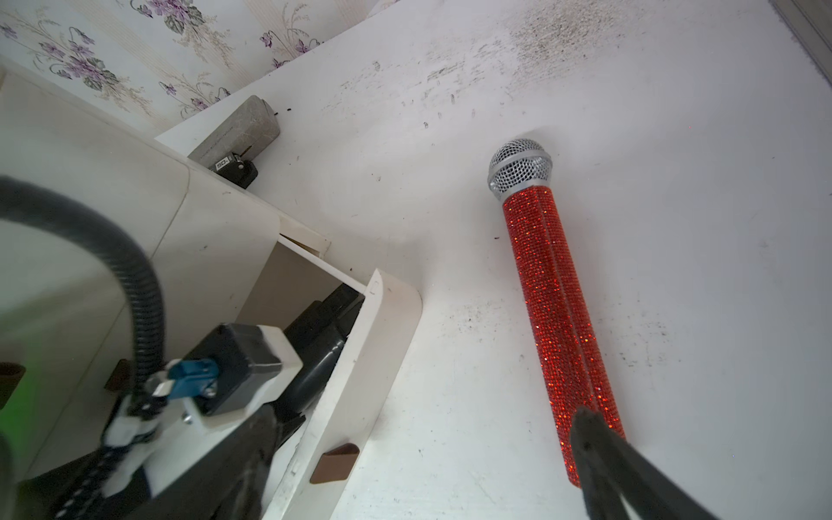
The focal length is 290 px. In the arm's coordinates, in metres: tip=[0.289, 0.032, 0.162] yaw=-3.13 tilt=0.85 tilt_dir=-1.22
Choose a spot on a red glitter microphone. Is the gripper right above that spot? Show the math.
Red glitter microphone: pixel (576, 380)
Going straight down, the gripper lands at: (491, 389)
Offset right in the picture ≈ 0.059 m
Offset up in the picture ≈ 0.009 m
Picture right, in the arm's axes = (cos(yaw), sin(yaw)) = (cos(-3.13), sin(-3.13)) = (-1.000, -0.012)
Picture up, in the arm's axes = (-sin(yaw), cos(yaw)) = (0.012, -1.000)
Move = offset right × picture right + offset up × picture up = 0.059 × (-1.000, -0.012) + 0.009 × (0.012, -1.000) = (-0.059, -0.010) m
New position = tip + move = (0.289, 0.032) + (-0.059, -0.010) = (0.230, 0.022) m
Distance to move = √((-0.059)² + (-0.010)²) = 0.060 m
Lined up (within 0.02 m)? 0.060 ≥ 0.02, so no
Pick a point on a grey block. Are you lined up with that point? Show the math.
Grey block: pixel (247, 132)
Going straight down, the gripper lands at: (491, 389)
Offset right in the picture ≈ -0.309 m
Offset up in the picture ≈ 0.303 m
Picture right, in the arm's axes = (cos(yaw), sin(yaw)) = (cos(-3.13), sin(-3.13)) = (-1.000, -0.012)
Picture up, in the arm's axes = (-sin(yaw), cos(yaw)) = (0.012, -1.000)
Move = offset right × picture right + offset up × picture up = -0.309 × (-1.000, -0.012) + 0.303 × (0.012, -1.000) = (0.313, -0.299) m
New position = tip + move = (0.289, 0.032) + (0.313, -0.299) = (0.602, -0.267) m
Distance to move = √(0.313² + (-0.299)²) = 0.433 m
Lined up (within 0.02 m)? 0.433 ≥ 0.02, so no
